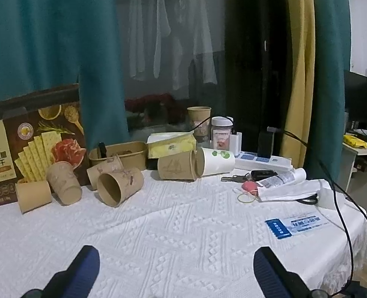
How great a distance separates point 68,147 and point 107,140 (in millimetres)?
158

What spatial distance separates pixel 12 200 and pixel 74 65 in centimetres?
40.1

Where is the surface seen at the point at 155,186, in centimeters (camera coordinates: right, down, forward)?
(-6.5, 8.7, 53.0)

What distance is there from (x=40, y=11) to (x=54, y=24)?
7.4 cm

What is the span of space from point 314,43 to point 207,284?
40.42 inches

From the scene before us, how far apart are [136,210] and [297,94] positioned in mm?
827

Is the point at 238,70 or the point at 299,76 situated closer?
the point at 299,76

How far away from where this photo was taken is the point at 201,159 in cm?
53.5

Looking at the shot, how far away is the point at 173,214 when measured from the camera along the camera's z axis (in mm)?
417

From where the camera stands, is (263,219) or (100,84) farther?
(100,84)

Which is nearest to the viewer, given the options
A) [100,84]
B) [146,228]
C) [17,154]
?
[146,228]

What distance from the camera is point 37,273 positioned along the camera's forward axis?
257mm

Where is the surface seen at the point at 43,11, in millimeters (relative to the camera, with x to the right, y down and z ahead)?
(-388, -417, 485)

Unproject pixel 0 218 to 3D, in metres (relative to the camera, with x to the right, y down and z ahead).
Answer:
(-0.427, 0.143, 0.389)

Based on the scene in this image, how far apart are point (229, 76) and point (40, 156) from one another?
1079mm

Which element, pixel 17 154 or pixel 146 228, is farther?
pixel 17 154

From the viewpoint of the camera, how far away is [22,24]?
0.46 metres

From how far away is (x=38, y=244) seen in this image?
1.058 ft

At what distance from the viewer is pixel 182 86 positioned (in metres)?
1.33

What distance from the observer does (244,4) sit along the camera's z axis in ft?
3.41

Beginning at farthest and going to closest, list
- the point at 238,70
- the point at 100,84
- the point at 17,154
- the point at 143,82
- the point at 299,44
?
the point at 238,70 → the point at 143,82 → the point at 299,44 → the point at 100,84 → the point at 17,154

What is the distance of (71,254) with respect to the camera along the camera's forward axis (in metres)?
0.30

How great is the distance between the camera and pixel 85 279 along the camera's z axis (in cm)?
8.4
